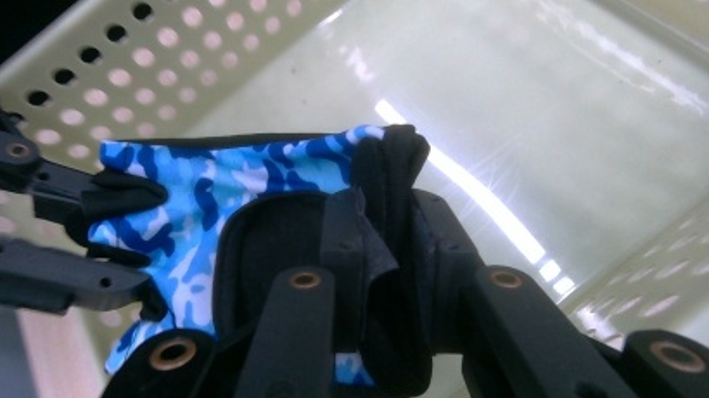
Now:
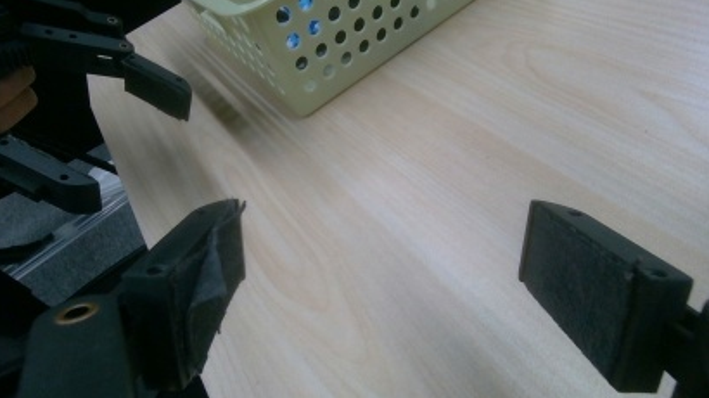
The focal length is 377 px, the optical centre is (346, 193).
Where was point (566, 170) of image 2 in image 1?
out of view
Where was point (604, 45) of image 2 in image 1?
out of view
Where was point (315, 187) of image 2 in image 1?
out of view
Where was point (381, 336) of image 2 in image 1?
out of view
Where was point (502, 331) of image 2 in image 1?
out of view
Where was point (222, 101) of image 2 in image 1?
out of view
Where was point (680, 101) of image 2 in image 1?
out of view
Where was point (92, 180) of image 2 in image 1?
moved
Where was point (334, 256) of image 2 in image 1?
out of view
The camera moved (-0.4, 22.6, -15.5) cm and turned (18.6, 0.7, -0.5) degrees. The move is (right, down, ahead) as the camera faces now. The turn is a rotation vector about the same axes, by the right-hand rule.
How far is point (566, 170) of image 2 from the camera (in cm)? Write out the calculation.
In image 1: out of view, so can't triangulate
Depth by eye ≈ 18.2 cm
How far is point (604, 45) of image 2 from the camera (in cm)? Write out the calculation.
In image 1: out of view, so can't triangulate
Depth by eye ≈ 22.3 cm
